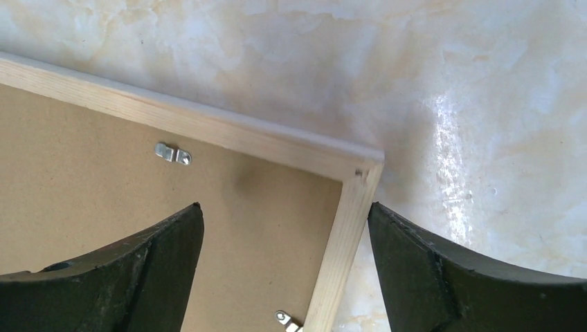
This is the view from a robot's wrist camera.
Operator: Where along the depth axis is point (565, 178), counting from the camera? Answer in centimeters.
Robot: I'd estimate 13.5 cm.
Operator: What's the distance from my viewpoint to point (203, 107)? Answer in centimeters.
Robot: It's 16.6 cm away.
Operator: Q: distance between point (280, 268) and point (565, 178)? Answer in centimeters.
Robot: roughly 14.9 cm
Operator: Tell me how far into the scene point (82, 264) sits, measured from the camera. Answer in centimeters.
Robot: 7.4 cm.
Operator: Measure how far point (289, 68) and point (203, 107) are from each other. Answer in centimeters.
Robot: About 5.3 cm.
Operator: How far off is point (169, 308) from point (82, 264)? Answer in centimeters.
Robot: Straight line: 4.2 cm.
